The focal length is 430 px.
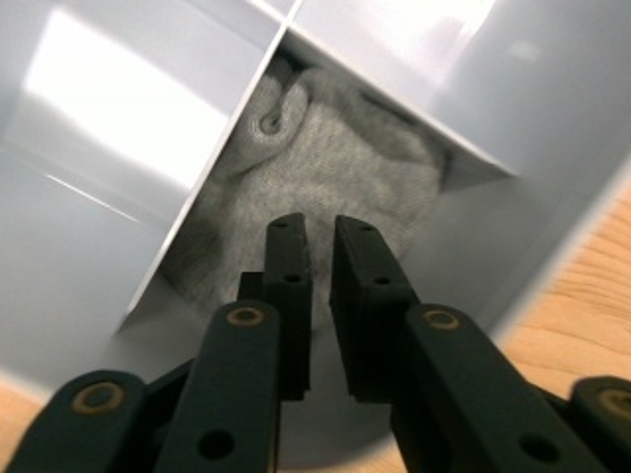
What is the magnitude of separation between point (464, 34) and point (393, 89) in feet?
0.093

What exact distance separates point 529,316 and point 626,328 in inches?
1.79

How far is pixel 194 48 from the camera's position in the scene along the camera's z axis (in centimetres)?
13.0

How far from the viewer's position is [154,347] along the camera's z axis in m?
0.091

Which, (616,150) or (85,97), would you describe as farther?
(85,97)

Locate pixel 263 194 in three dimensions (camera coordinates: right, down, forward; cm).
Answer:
(-1.5, -1.2, 12.4)

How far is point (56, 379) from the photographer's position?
0.077m

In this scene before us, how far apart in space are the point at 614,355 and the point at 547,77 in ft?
0.470

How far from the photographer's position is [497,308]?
83 mm

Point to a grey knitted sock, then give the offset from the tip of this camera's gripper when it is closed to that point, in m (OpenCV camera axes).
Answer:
(330, 186), offset (0.004, -0.023, 0.010)

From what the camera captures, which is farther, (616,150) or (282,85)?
(282,85)

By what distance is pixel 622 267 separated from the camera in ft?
0.593

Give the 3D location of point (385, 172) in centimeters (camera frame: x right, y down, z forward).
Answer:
(2.1, -1.9, 13.2)

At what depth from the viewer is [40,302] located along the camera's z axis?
0.091 meters

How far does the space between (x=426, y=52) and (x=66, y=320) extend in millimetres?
131

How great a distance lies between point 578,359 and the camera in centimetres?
19.2

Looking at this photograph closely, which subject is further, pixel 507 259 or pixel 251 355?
pixel 507 259

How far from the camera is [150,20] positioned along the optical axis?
4.95 inches
